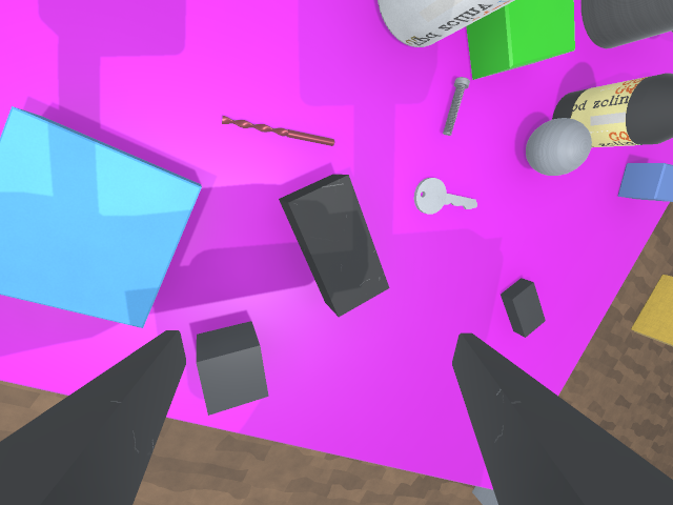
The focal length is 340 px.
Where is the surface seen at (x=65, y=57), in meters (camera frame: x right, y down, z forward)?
(-0.122, -0.088, 0.154)

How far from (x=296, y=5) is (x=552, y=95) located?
20.1cm

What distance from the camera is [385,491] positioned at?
52.53 inches

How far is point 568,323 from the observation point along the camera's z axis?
0.331m

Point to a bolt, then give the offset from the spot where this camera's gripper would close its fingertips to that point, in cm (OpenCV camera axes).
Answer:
[455, 103], offset (8.4, -13.4, 8.9)

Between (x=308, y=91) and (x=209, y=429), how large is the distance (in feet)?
3.537

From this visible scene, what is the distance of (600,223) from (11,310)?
1.414ft

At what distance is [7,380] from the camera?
0.174 metres

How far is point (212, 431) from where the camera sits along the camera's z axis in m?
1.014

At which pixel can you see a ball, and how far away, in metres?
[558,146], 0.231 metres

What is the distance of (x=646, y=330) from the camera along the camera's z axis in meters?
1.648

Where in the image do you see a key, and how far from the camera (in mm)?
(437,197), 240 mm

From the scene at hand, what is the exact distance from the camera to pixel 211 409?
0.601 ft

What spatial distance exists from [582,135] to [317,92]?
6.98 inches

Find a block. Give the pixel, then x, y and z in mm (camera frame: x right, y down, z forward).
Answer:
[335,242], at (0, -6, 196)

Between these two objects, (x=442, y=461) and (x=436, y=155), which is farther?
(x=442, y=461)

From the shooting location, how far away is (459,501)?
4.973ft

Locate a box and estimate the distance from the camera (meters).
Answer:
(85, 221), 0.147 meters

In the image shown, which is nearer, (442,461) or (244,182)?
(244,182)

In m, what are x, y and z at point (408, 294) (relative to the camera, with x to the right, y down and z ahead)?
(0.053, 0.031, 0.254)

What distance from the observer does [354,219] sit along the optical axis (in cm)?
19.7

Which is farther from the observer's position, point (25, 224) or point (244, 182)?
point (244, 182)
